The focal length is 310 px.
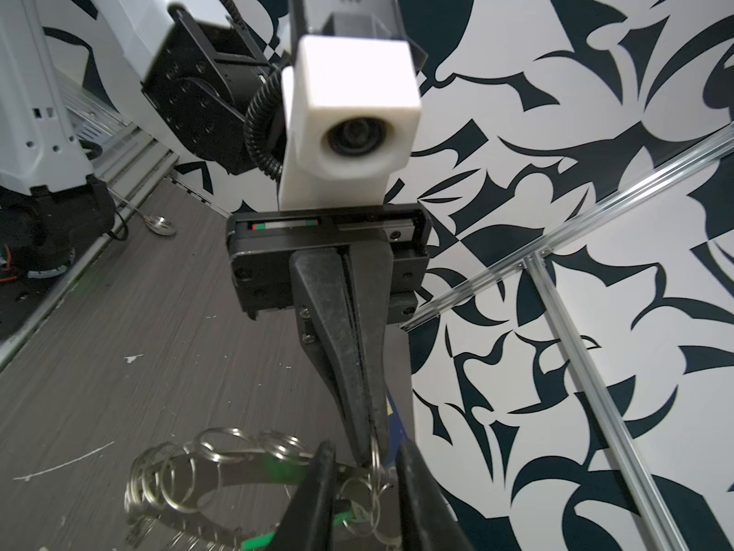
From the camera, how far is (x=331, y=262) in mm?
132

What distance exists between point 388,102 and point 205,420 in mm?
501

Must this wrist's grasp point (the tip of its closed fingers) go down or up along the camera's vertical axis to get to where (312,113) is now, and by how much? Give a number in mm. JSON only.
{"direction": "up", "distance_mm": 89}

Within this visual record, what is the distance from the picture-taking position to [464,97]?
55.4 cm

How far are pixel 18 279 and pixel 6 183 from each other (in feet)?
0.440

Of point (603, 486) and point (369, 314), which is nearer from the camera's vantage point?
point (369, 314)

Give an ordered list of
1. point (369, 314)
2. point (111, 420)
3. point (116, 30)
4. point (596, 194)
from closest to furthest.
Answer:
point (369, 314) < point (116, 30) < point (111, 420) < point (596, 194)

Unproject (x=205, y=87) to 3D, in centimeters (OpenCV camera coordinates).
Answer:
(-10.3, -11.2, 20.0)

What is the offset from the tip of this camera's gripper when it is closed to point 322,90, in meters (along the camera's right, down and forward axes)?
(-0.011, -0.094, -0.017)

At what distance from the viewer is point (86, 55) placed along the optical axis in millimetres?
527

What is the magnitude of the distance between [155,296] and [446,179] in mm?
575

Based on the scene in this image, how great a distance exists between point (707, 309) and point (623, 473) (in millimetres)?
285

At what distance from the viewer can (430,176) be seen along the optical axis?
659 mm

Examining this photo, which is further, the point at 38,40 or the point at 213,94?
the point at 38,40

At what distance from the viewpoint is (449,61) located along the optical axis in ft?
1.695

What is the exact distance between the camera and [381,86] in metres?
0.080

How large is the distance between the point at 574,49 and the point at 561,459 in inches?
25.90

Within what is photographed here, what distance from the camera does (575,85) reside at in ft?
1.763

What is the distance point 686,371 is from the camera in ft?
1.585

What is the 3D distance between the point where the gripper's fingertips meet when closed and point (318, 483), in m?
0.024

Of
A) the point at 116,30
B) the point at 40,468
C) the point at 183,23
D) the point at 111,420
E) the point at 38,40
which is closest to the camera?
the point at 183,23

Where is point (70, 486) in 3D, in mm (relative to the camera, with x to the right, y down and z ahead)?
(-317, 212, 329)

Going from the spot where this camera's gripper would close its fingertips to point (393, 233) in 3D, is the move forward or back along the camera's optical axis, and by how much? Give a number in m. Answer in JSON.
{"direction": "forward", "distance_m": 0.072}

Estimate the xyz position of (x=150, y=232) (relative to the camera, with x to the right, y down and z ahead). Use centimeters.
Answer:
(-36.5, -6.8, 52.5)

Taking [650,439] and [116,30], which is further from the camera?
[650,439]

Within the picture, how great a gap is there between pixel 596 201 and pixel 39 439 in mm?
994

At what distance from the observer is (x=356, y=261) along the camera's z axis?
0.441ft
